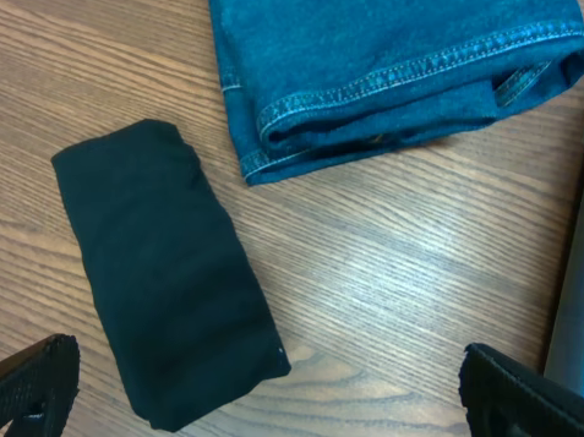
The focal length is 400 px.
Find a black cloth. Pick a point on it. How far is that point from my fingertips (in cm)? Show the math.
Where the fingertips would meet: pixel (264, 358), depth ~ 9.5 cm
Black cloth: pixel (181, 302), depth ~ 24.0 cm
Forward = object depth - fingertip depth = 24.0 - 9.5 = 14.5 cm
Right of the fingertips ~ -5.1 cm
Down from the fingertips ~ 1.8 cm
Straight-line distance = sqrt(forward**2 + right**2 + down**2) = sqrt(14.5**2 + (-5.1)**2 + 1.8**2) = 15.5 cm
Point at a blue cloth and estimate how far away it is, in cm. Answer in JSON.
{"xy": [363, 75], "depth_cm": 22.2}
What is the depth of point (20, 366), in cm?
7.5
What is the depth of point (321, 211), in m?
0.277
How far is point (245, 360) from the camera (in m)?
0.229
